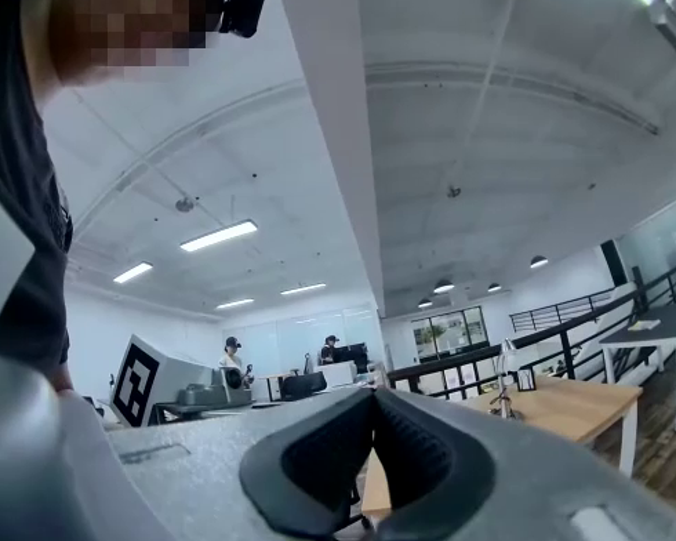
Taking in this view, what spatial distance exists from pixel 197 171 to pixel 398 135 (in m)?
2.644

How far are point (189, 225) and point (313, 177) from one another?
2411mm

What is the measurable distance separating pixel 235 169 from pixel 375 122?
6.212 feet

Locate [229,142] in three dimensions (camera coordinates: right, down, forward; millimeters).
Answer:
(-1323, -1496, 2204)

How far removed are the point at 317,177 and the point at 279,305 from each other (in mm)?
4316

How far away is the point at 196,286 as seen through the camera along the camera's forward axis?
5.831m

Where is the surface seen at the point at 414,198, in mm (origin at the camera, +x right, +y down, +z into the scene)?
(1355, -1342, 3500)

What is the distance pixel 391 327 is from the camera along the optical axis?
24.622 feet

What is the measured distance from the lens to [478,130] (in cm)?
212.0

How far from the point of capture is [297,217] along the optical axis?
384.0cm

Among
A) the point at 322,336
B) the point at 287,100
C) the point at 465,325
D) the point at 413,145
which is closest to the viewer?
the point at 287,100

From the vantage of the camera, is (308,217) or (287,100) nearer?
(287,100)

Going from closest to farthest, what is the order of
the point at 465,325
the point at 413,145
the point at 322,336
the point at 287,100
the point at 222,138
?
the point at 287,100, the point at 222,138, the point at 413,145, the point at 322,336, the point at 465,325

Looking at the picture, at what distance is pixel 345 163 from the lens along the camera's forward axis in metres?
1.030

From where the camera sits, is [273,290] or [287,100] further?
[273,290]

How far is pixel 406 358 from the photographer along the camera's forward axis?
698.6 cm

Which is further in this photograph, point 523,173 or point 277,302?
point 277,302

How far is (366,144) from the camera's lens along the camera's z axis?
36.29 inches

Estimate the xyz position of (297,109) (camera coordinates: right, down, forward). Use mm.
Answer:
(-493, -1713, 1960)

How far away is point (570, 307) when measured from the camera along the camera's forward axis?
149.91 inches

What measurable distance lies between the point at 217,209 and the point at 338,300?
4027mm

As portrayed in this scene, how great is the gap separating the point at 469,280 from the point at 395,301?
9.598 ft

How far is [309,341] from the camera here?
5.711 metres
